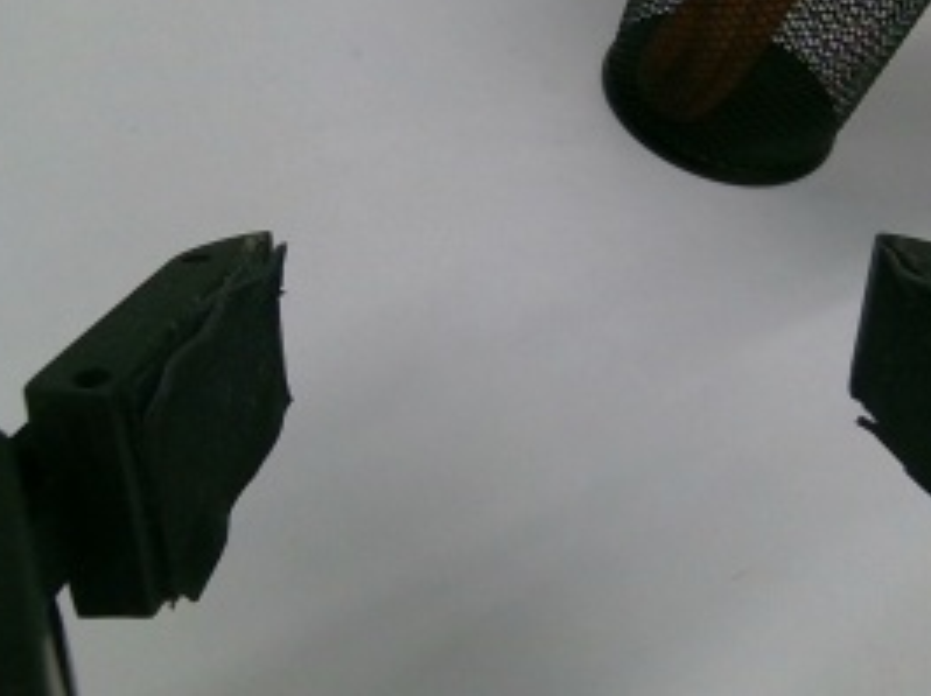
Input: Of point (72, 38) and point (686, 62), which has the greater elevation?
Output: point (686, 62)
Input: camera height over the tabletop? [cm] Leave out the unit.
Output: 16.2
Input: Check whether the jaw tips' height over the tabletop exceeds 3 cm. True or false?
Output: true
